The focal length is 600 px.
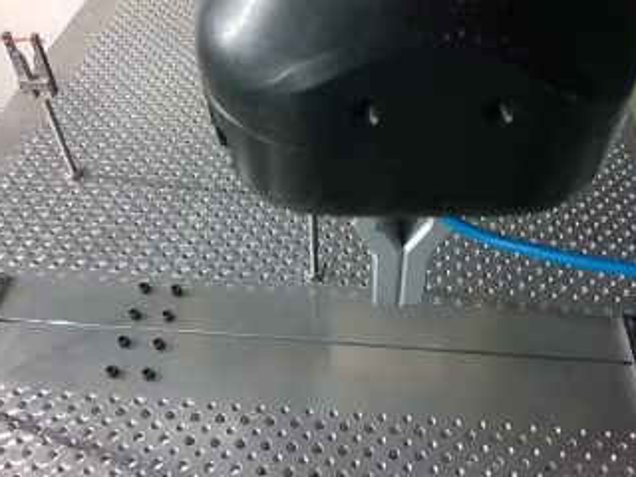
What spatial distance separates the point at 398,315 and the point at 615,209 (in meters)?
0.289

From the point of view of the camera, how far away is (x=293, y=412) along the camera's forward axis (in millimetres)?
493

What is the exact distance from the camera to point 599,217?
25.36 inches

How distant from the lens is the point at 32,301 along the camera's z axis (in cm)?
57.6

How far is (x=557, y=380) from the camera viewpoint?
20.04 inches

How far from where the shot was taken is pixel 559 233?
24.77 inches

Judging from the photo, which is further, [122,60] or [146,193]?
[122,60]

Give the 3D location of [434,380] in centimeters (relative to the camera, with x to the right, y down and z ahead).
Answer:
(10.0, 12.2, 51.0)

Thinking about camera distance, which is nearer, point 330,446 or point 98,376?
point 330,446

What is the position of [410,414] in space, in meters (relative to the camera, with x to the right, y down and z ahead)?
(0.076, 0.145, 0.489)

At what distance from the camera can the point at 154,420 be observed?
1.609 ft

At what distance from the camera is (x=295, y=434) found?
0.479 m

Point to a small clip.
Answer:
(26, 60)

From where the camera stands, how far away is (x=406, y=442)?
47.6 cm

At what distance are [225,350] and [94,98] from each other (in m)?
0.435

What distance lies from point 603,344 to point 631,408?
0.063 m

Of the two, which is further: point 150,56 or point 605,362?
point 150,56

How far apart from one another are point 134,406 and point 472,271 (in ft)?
1.097
